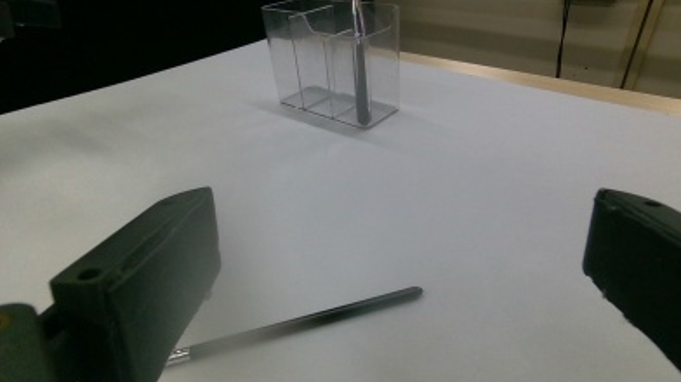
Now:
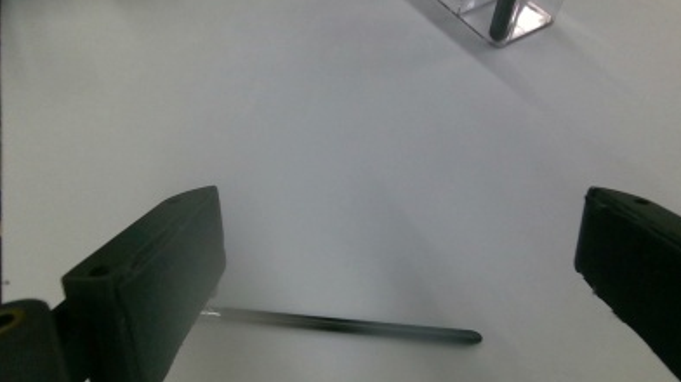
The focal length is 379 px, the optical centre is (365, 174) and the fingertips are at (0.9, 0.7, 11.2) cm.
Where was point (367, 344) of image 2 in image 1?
[341, 327]
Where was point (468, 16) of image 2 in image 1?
[340, 117]
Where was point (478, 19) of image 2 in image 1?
[348, 116]
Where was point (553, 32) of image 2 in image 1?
[401, 114]
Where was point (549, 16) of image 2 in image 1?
[395, 106]
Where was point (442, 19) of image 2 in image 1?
[322, 123]
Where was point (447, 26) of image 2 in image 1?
[327, 126]
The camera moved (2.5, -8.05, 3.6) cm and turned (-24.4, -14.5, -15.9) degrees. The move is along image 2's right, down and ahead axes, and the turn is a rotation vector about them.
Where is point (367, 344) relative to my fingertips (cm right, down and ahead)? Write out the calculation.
Match in image 1: (341, 327)
Lens distortion: small
Corrected for the turn = (341, 327) rotated by (24.4, 14.5, 15.9) degrees = (419, 161)
Parallax in y = 161 − 344 = -183 px
Pixels from centre = 161 − 174 = -13 px
Depth = (focal length × move down − pixels from centre × move ahead) ÷ parallax = (379 × (-8.05) − (-13) × 3.6) ÷ (-183) = (-3050.95 − (-46.8)) ÷ (-183) = -3004.15 ÷ (-183) = 16.4 cm
Right of the camera = (x − centre x) × depth ÷ focal length = (367 − 365) × 16.4 ÷ 379 = 0.1 cm
Down from the camera = (y − centre y) × depth ÷ focal length = (344 − 174) × 16.4 ÷ 379 = 7.4 cm
From the fingertips = (right, down, depth) − fingertips = (0.1, 7.4, 16.4) − (0.9, 0.7, 11.2) = (-0.8, 6.7, 5.2) cm
Between the fingers? no
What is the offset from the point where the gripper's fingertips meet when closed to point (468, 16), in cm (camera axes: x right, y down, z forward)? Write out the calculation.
Match in image 1: (340, 117)
Lens distortion: small
Corrected for the turn = (340, 117) rotated by (24.4, 14.5, 15.9) degrees = (488, -65)
Parallax in y = -65 − 16 = -81 px
Pixels from centre = -65 − 174 = -239 px
Depth = (focal length × move down − pixels from centre × move ahead) ÷ parallax = (379 × (-8.05) − (-239) × 3.6) ÷ (-81) = (-3050.95 − (-860.4)) ÷ (-81) = -2190.55 ÷ (-81) = 27.0 cm
Right of the camera = (x − centre x) × depth ÷ focal length = (468 − 365) × 27.0 ÷ 379 = 7.3 cm
Down from the camera = (y − centre y) × depth ÷ focal length = (16 − 174) × 27.0 ÷ 379 = -11.3 cm
From the fingertips = (right, down, depth) − fingertips = (7.3, -11.3, 27.0) − (0.9, 0.7, 11.2) = (6.4, -12.0, 15.8) cm
Between the fingers? no
